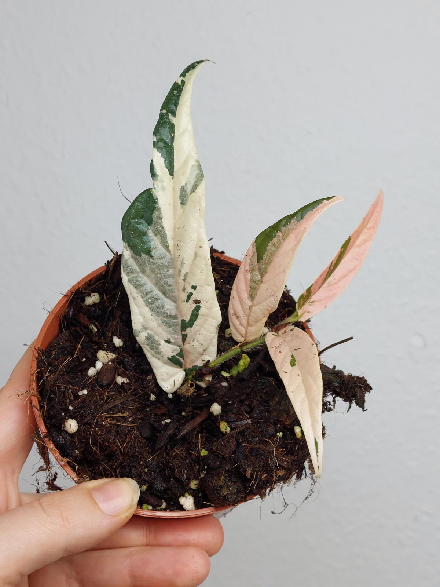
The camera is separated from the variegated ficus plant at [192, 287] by 30 centimetres.
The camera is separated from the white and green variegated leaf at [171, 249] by 29 centimetres.
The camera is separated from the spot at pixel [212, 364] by 32 centimetres.
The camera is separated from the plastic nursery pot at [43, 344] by 33 centimetres.
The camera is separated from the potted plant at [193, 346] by 31 centimetres.
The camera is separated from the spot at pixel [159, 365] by 31 centimetres.
